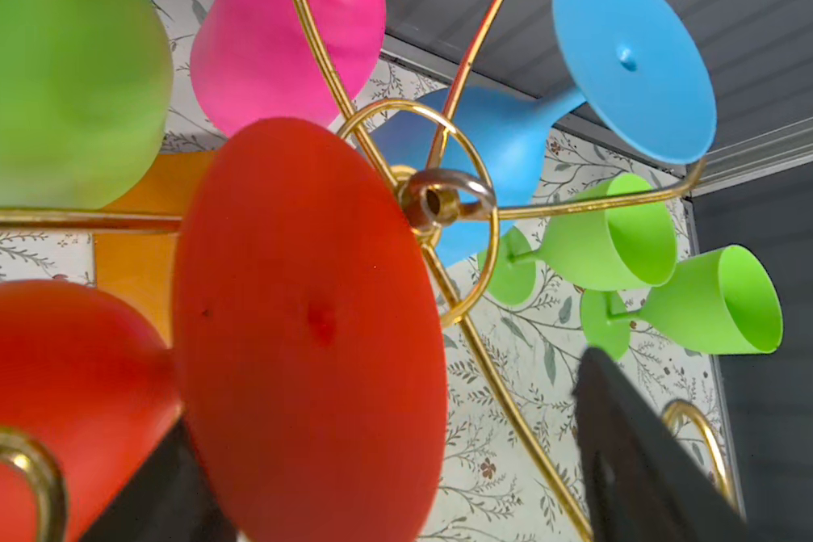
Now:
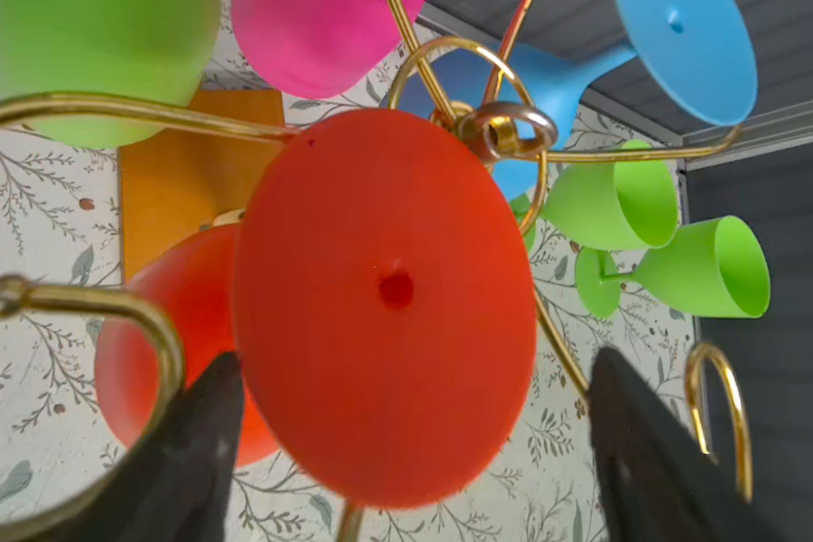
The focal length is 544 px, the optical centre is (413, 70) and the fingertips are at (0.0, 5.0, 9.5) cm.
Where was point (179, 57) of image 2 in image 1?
[129, 129]
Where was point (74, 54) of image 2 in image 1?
[22, 134]
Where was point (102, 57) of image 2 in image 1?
[52, 134]
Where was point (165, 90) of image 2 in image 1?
[118, 163]
